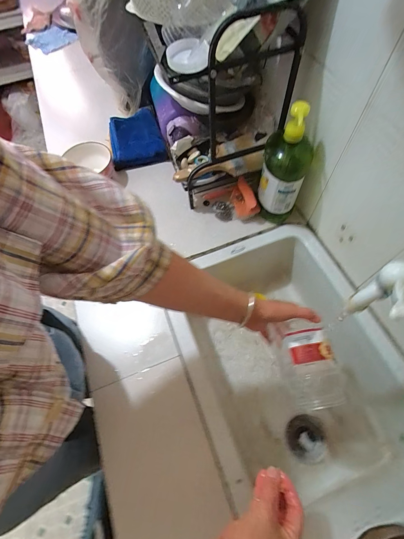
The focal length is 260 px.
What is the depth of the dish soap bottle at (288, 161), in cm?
58.7
